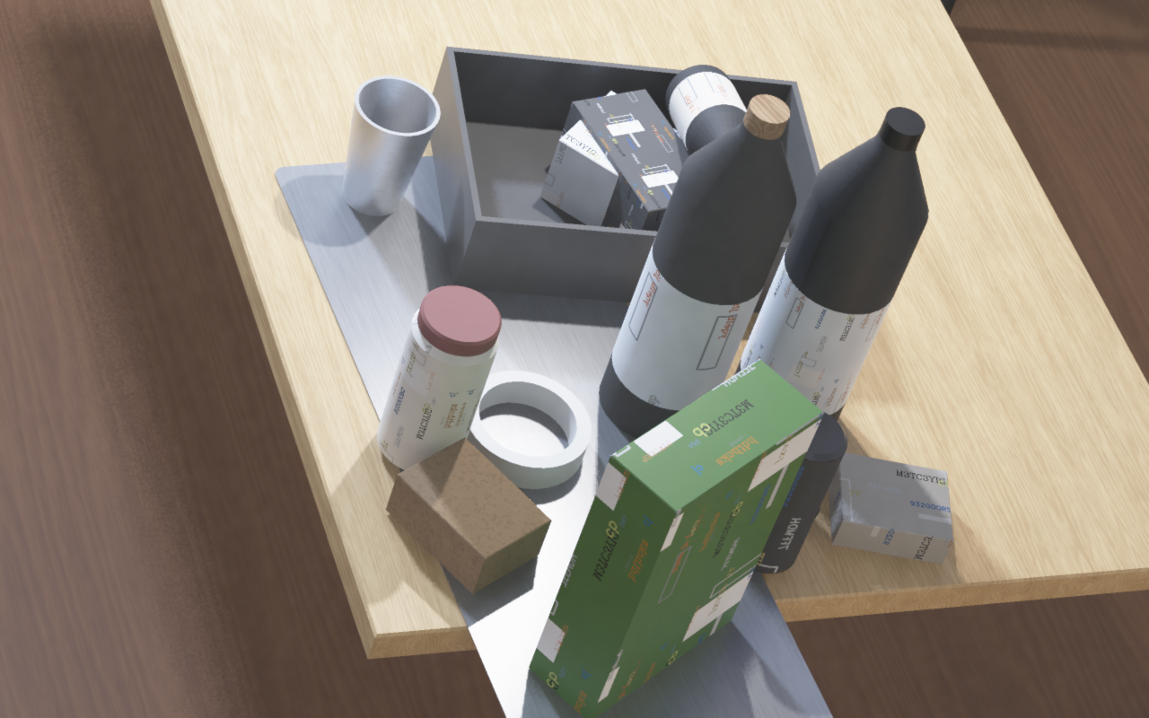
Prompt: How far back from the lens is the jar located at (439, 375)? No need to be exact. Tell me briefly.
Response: Roughly 8 feet.

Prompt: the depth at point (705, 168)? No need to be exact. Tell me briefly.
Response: I'd estimate 8 feet.

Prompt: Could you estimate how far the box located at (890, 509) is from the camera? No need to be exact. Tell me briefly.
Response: Somewhere near 9 feet.

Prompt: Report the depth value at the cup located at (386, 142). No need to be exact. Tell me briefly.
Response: The depth is 9 feet.

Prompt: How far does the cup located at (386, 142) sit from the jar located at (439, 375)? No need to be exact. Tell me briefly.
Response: Looks like 1 foot.

